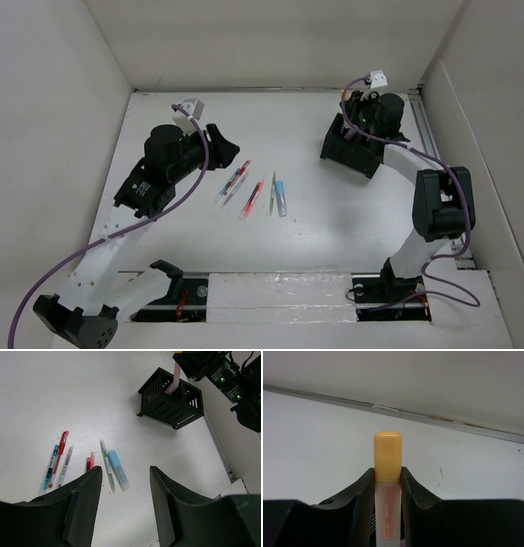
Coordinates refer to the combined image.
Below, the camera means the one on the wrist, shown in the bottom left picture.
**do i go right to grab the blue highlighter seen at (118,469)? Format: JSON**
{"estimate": false}

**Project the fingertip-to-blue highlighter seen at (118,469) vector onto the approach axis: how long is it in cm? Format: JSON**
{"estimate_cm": 16.4}

